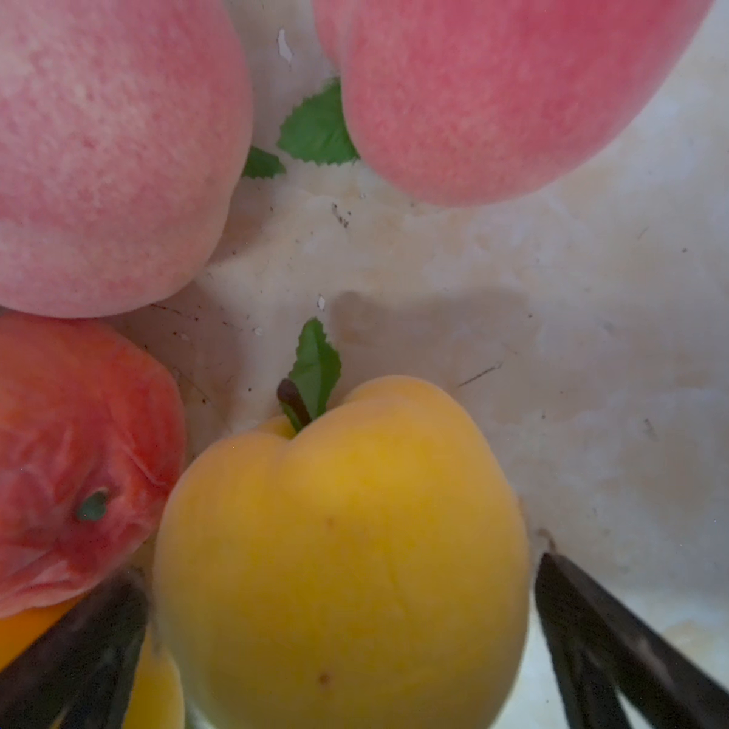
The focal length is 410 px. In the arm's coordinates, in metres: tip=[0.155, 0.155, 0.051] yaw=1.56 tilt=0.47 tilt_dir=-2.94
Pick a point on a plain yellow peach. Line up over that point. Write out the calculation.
Plain yellow peach: pixel (338, 555)
Spot straight below the gripper: (343, 585)
Gap right in the picture ≈ 0.001 m
Gap up in the picture ≈ 0.017 m
Picture right, in the arm's axes = (cos(yaw), sin(yaw)) = (cos(1.56), sin(1.56)) = (0.011, 1.000)
Picture up, in the arm's axes = (-sin(yaw), cos(yaw)) = (-1.000, 0.011)
Move = gap right × picture right + gap up × picture up = 0.001 × (0.011, 1.000) + 0.017 × (-1.000, 0.011) = (-0.017, 0.001) m
Goal = tip + move = (0.155, 0.155) + (-0.017, 0.001) = (0.138, 0.156) m
Length of the move = √((-0.017)² + 0.001²) = 0.017 m
Already lined up (within 0.02 m)? 0.017 < 0.02, so yes
